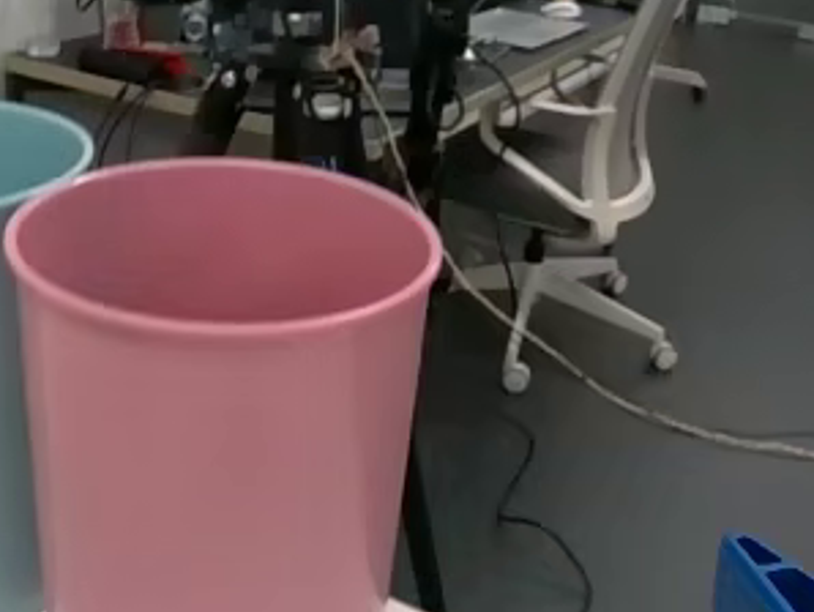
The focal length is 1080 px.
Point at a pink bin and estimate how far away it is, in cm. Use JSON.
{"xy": [219, 413], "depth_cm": 35.3}
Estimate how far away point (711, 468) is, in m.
2.154
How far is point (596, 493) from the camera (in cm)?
205.9
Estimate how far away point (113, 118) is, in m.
2.259
